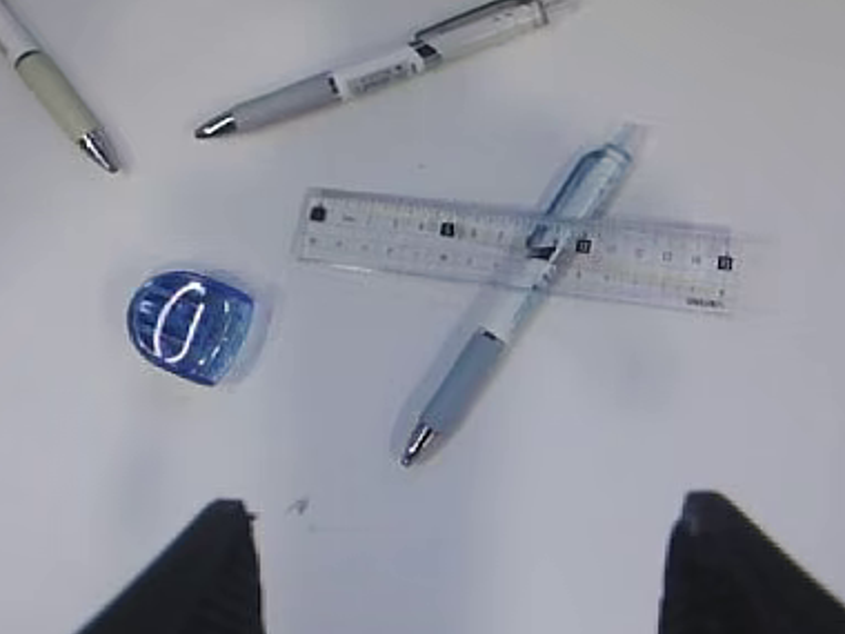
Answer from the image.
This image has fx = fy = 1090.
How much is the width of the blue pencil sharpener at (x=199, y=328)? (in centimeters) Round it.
4 cm
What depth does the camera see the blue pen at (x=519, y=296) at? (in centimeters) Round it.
39 cm
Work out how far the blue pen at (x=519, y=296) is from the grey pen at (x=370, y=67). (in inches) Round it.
4 in
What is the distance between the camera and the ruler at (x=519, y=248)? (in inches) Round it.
16 in
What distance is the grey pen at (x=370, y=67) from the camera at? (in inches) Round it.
16 in
